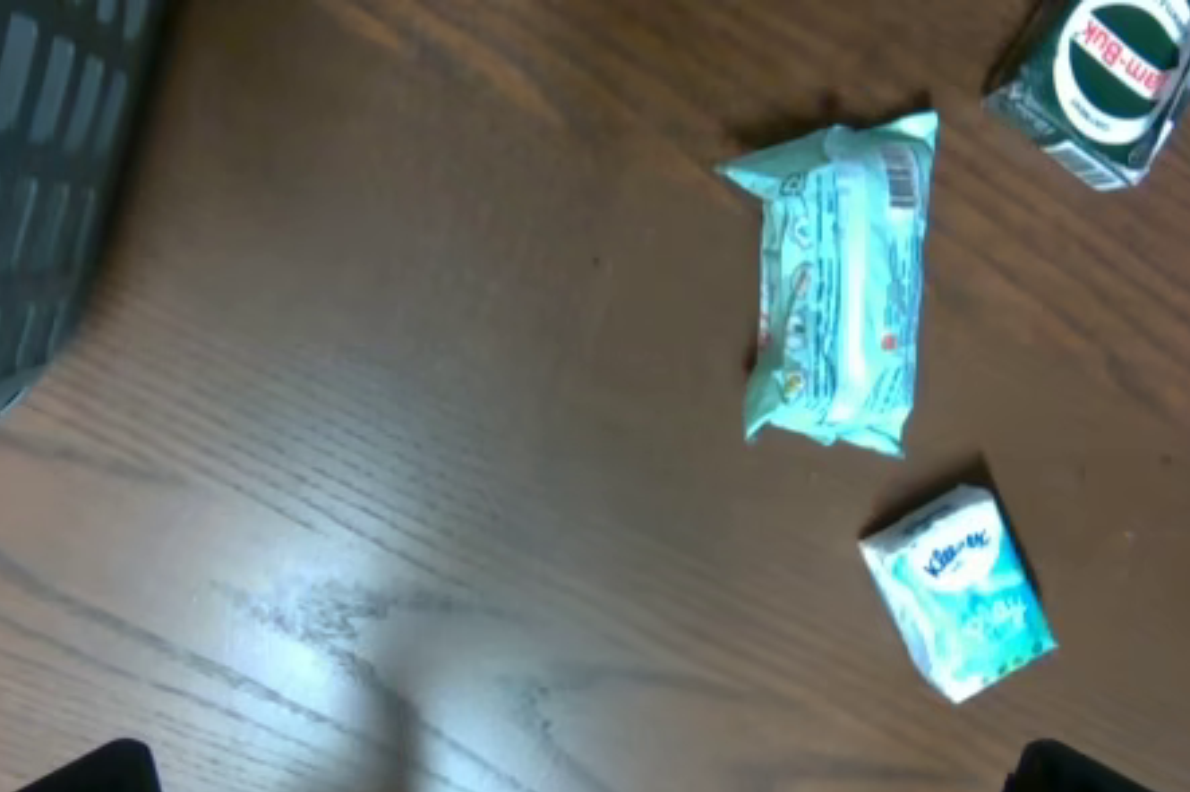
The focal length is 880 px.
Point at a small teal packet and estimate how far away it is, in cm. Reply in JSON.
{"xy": [960, 591], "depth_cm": 34.1}
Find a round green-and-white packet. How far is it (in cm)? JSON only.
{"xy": [1108, 79], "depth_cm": 30.7}
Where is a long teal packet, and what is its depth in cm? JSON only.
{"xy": [839, 277], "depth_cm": 30.7}
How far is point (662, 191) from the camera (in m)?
0.329
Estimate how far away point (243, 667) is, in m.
0.359
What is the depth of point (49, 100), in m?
0.218
